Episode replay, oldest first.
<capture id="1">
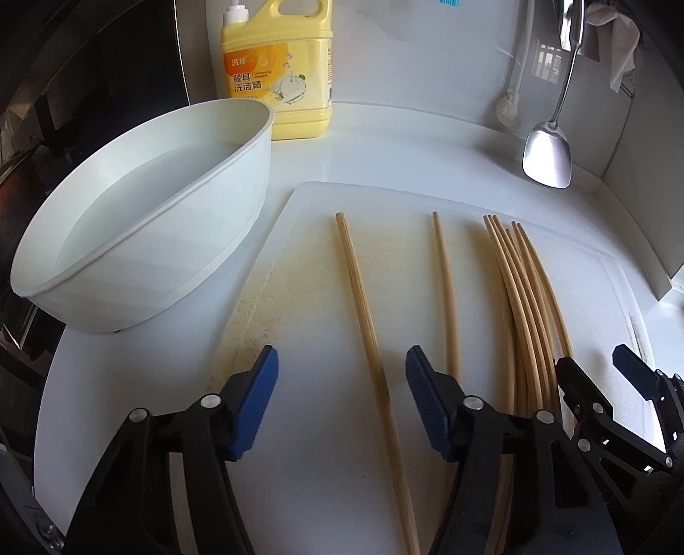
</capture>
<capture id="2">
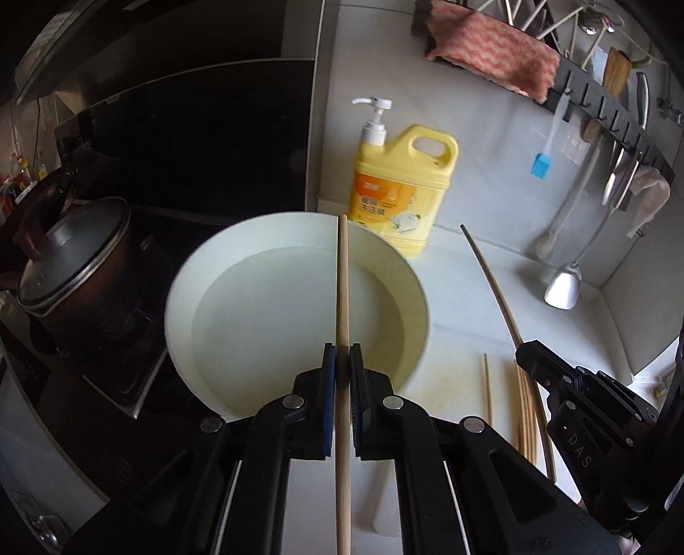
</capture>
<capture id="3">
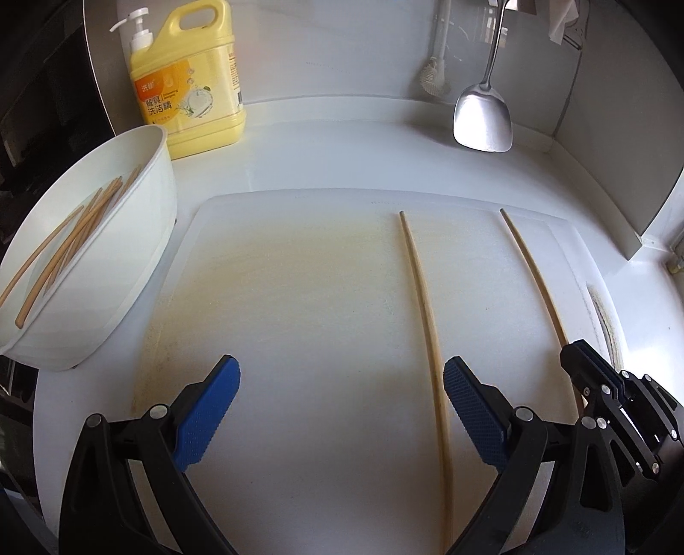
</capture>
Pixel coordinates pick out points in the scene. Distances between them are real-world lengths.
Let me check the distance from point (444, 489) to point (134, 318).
Approximately 22.7 cm
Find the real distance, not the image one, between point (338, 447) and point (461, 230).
Approximately 17.0 cm
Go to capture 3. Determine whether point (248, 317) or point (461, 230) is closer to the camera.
Point (248, 317)
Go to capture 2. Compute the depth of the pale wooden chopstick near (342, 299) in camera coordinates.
Approximately 15.0 cm
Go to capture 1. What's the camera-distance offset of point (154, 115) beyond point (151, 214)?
Approximately 14.3 cm
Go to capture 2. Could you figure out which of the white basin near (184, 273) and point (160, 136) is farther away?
Point (160, 136)
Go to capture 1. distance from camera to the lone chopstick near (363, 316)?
Approximately 13.8 cm
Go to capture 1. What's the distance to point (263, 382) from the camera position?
Approximately 9.2 cm
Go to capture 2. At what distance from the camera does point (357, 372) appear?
Approximately 9.5 cm
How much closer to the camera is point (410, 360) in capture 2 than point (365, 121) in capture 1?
7.6 cm
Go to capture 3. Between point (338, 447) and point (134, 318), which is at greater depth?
Point (134, 318)
